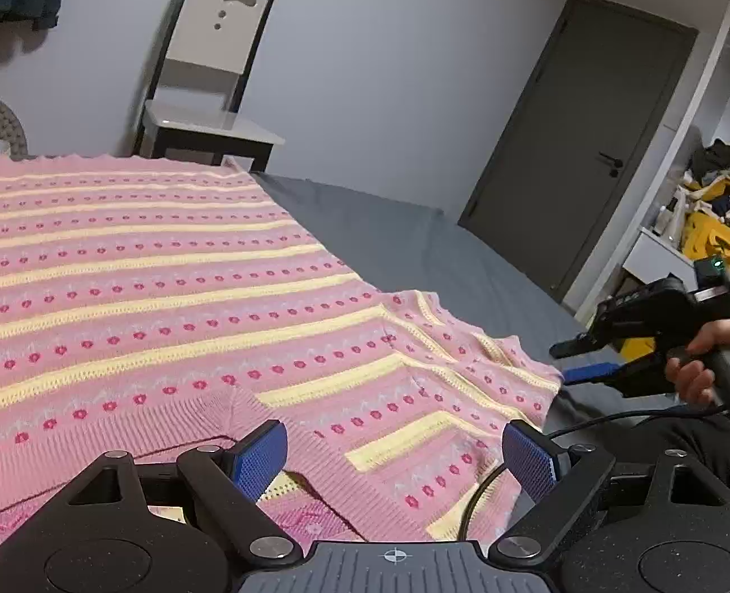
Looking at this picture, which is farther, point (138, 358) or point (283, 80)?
point (283, 80)

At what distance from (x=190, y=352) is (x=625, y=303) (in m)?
0.32

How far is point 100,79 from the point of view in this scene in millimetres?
1157

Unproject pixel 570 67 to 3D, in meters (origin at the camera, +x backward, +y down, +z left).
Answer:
(-2.237, -1.543, -1.314)

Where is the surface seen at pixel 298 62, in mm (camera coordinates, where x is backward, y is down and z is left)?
(-1595, -1004, 297)

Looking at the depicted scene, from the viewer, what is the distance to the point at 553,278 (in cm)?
245.8

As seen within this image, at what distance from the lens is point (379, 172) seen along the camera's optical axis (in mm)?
2233

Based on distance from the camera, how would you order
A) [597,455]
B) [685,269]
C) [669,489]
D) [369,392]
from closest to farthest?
1. [669,489]
2. [597,455]
3. [369,392]
4. [685,269]

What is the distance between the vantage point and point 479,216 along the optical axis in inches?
110.95

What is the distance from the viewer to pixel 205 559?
55mm

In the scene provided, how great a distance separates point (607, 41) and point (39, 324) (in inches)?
119.60

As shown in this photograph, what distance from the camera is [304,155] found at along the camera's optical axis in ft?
6.20

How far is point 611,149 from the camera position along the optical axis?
212.9cm

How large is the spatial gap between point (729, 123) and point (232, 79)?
2.51m

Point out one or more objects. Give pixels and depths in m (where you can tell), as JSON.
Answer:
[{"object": "dark door", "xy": [582, 148], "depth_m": 2.261}, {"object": "black cable", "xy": [618, 416]}, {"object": "grey bed", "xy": [424, 250], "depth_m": 0.588}, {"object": "pink striped sweater", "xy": [131, 295], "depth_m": 0.267}, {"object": "sleeve", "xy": [470, 363], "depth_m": 0.358}, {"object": "white chair", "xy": [210, 75], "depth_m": 1.367}]

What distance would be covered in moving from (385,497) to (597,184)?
8.476ft

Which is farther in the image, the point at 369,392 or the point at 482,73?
the point at 482,73

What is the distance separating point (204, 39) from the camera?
123.6 centimetres
